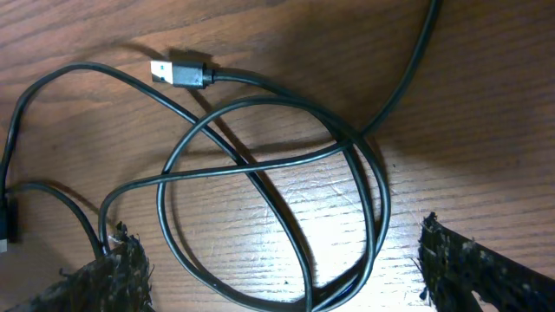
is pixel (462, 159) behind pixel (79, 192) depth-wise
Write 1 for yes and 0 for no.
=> 0
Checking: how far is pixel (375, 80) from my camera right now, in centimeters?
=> approximately 13.4 cm
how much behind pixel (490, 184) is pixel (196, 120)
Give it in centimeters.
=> approximately 3.4 cm
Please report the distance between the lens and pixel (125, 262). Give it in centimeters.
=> approximately 8.3 cm
